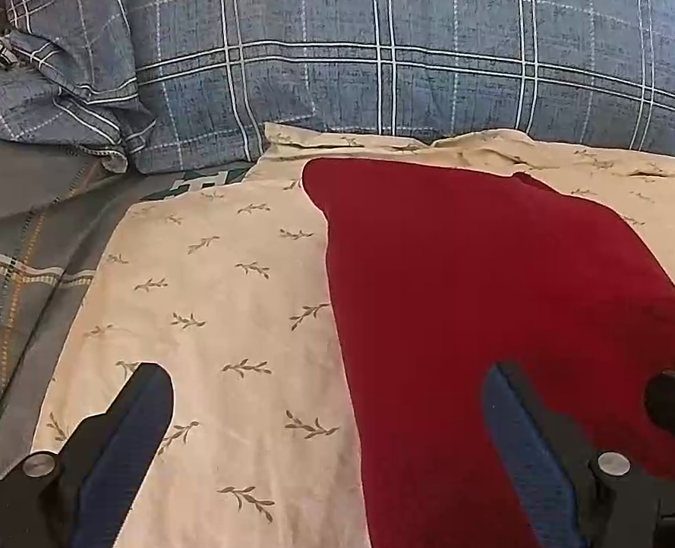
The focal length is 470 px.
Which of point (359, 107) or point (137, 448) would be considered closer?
point (137, 448)

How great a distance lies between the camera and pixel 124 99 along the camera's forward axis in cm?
38.2

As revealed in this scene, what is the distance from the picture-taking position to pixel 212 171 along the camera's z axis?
0.438 meters

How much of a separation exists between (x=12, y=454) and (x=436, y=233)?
0.832 ft

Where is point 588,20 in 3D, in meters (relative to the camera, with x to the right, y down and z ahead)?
(0.263, -0.257, 0.380)

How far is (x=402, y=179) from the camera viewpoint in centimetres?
25.4

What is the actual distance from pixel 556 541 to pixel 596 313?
0.444 ft

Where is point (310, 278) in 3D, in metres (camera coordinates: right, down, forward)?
(-0.017, 0.003, 0.287)

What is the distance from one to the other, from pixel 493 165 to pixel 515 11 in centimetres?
16.2

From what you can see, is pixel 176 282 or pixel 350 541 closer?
pixel 350 541

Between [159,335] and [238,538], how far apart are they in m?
0.129

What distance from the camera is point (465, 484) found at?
5.48 inches

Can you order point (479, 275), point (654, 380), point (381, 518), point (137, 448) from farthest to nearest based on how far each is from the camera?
1. point (479, 275)
2. point (381, 518)
3. point (654, 380)
4. point (137, 448)

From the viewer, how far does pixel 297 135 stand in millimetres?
427

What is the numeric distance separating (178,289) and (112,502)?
22.2 cm

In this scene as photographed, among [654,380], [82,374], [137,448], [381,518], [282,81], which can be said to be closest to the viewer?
[137,448]

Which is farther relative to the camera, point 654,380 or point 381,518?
point 381,518

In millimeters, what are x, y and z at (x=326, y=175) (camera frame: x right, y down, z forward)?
(-6, -56, 261)

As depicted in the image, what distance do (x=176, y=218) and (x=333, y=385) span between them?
196mm

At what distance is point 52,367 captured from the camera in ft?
0.802

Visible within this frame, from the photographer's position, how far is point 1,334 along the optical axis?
24.2 cm

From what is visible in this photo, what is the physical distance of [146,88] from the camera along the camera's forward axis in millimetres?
411

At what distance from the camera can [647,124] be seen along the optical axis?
420 millimetres
